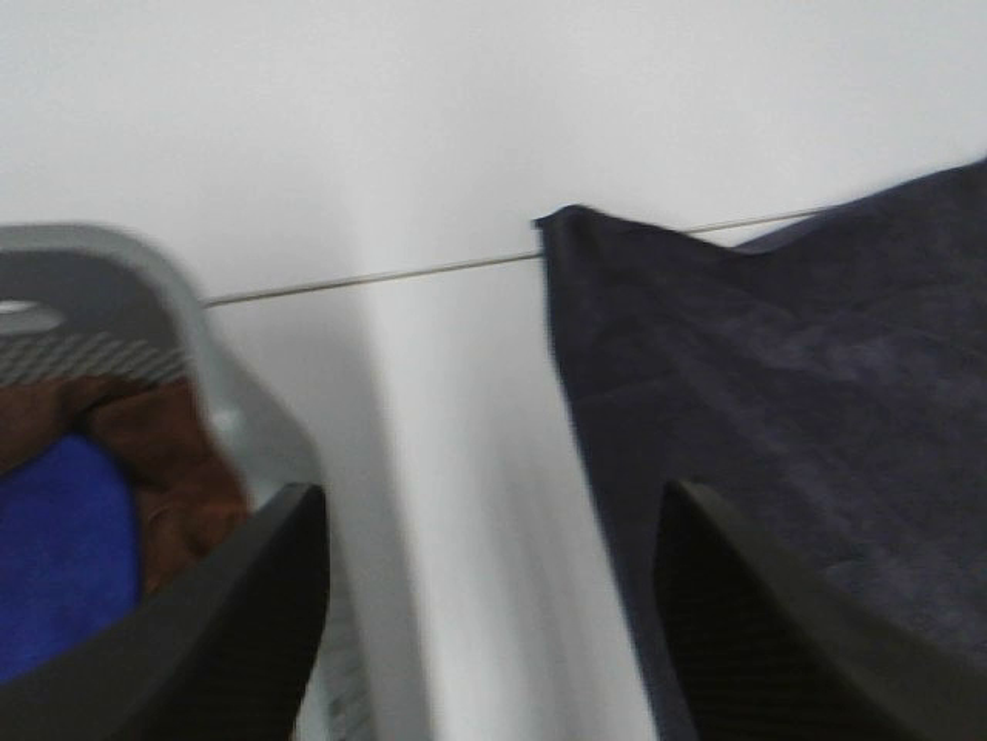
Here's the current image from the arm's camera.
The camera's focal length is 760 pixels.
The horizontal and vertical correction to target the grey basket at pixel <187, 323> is 8.2 centimeters left and 0.1 centimeters up.
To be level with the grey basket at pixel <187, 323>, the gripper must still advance 9.8 centimeters.
